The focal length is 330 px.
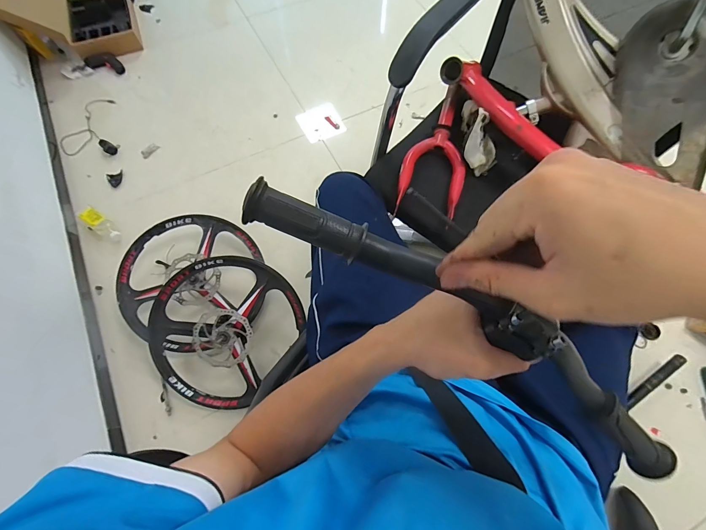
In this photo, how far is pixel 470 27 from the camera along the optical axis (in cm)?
120.6

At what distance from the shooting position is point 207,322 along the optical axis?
851mm

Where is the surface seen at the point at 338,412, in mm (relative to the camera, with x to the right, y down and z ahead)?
(-13, 141, 314)

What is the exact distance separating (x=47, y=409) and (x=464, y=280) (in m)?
0.960

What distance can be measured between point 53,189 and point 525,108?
1443 mm

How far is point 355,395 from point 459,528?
128 mm

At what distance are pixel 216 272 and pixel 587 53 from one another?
996 millimetres

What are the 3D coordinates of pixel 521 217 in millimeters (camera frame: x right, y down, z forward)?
(77, -22, 150)

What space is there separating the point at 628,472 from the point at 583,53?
3.672 feet

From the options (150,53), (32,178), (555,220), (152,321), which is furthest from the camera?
(150,53)

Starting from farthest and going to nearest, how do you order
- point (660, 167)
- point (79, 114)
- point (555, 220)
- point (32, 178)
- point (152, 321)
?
point (79, 114) > point (32, 178) > point (152, 321) > point (660, 167) > point (555, 220)

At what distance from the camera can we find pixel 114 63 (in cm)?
142.5

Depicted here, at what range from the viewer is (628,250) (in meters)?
0.132

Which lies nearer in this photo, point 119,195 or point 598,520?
point 598,520

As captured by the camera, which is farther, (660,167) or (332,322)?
(660,167)

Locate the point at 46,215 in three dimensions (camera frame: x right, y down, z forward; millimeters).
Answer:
(-927, -149, 995)

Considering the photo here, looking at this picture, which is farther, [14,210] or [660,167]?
[14,210]

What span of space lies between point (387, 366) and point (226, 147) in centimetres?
124.4

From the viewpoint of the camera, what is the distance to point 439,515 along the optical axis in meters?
0.262

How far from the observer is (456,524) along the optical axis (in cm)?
26.0

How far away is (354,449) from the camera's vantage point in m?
0.302

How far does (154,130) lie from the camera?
1.337 m

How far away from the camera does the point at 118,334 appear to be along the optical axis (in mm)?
972
